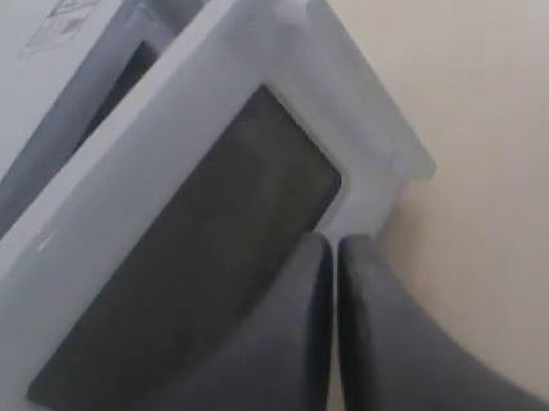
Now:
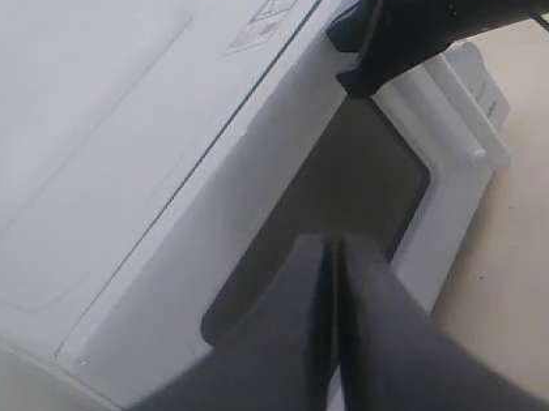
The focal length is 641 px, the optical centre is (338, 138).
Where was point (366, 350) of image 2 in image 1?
on the gripper
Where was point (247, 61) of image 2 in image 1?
[49, 66]
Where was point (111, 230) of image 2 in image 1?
out of view
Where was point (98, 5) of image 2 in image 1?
out of view
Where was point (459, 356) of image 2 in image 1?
on the gripper
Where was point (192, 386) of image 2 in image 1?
on the gripper
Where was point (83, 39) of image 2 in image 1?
out of view
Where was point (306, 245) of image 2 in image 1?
on the gripper
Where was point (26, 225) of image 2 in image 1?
out of view
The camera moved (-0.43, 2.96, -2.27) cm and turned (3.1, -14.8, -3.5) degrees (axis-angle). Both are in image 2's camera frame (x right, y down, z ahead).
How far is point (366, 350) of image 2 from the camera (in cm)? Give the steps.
In image 1: it moves with the camera, so can't triangulate
Depth: about 7.6 cm
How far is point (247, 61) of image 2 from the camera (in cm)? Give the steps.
In image 1: (49, 66)
Lens distortion: small
Without the rotation = (49, 66) rotated by (-3.1, 14.8, 3.5) degrees = (235, 94)
Disparity in y = 94 - 61 = 33 px
Pixels from centre = 94 - 138 = -44 px
Depth = (focal length * move down - pixels from centre * move ahead) / disparity = (641 * 2.96 - (-44) * (-2.27)) / 33 = (1897.36 - 99.88) / 33 = 1797.48 / 33 = 54.5 cm
